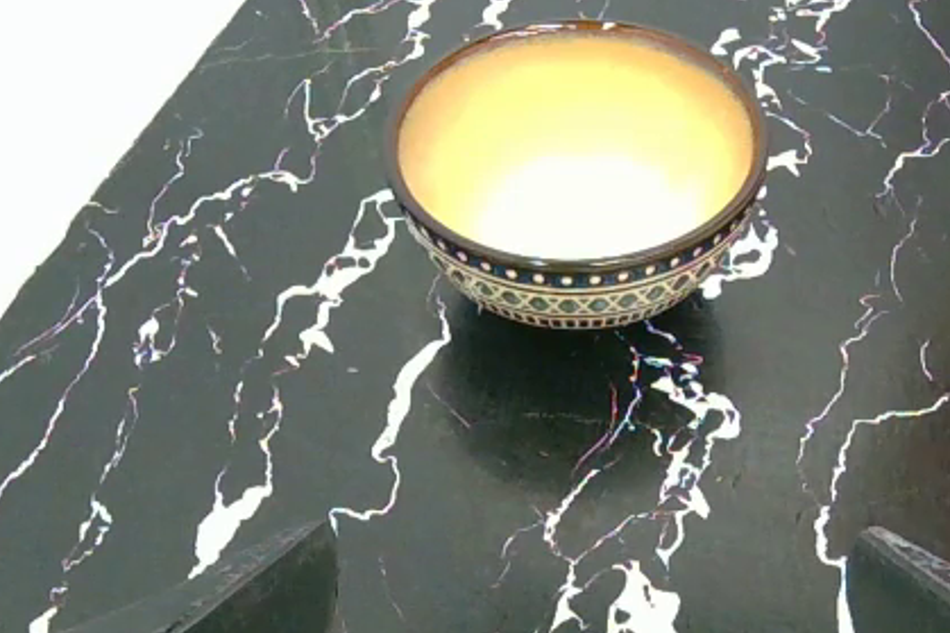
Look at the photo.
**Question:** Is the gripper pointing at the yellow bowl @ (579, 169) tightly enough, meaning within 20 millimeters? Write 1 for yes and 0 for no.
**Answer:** 0

